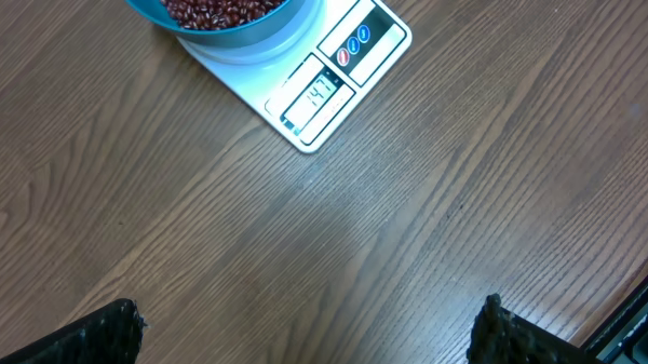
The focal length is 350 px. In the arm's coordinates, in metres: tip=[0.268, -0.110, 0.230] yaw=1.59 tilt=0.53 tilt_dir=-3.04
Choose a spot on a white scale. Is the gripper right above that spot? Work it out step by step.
White scale: pixel (304, 76)
Spot straight below the gripper: (322, 248)
Offset right in the picture ≈ -0.017 m
Offset up in the picture ≈ 0.158 m
Picture right, in the arm's axes = (cos(yaw), sin(yaw)) = (cos(1.59), sin(1.59)) = (-0.019, 1.000)
Picture up, in the arm's axes = (-sin(yaw), cos(yaw)) = (-1.000, -0.019)
Move = offset right · picture right + offset up · picture up = -0.017 · (-0.019, 1.000) + 0.158 · (-1.000, -0.019) = (-0.158, -0.020) m
New position = tip + move = (0.268, -0.110) + (-0.158, -0.020) = (0.110, -0.130) m
Distance to move = √((-0.158)² + (-0.020)²) = 0.159 m
Lined up (within 0.02 m)? 0.159 ≥ 0.02, so no
